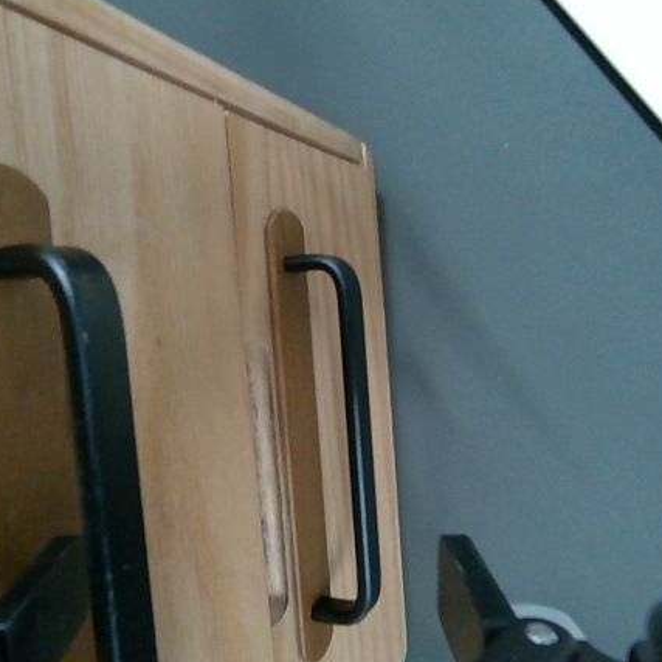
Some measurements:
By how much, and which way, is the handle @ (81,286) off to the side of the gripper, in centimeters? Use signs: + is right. -3.7
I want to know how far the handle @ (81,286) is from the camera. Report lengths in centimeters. 13.0
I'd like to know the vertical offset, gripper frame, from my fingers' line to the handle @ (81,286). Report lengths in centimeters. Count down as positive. -6.8
